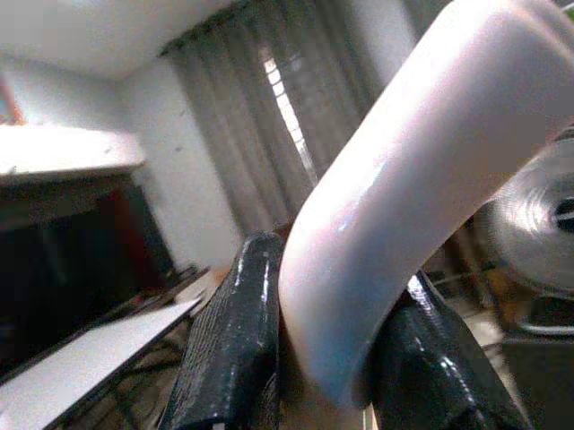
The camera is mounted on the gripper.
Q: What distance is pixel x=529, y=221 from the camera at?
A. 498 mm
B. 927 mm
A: B
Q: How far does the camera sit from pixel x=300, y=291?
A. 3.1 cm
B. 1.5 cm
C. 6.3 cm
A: C
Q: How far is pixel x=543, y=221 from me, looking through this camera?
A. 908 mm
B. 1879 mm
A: A
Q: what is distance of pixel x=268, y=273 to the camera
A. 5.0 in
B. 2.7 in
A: B
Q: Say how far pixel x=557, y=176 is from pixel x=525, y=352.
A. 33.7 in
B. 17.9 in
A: B
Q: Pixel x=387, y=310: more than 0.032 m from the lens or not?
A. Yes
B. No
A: A
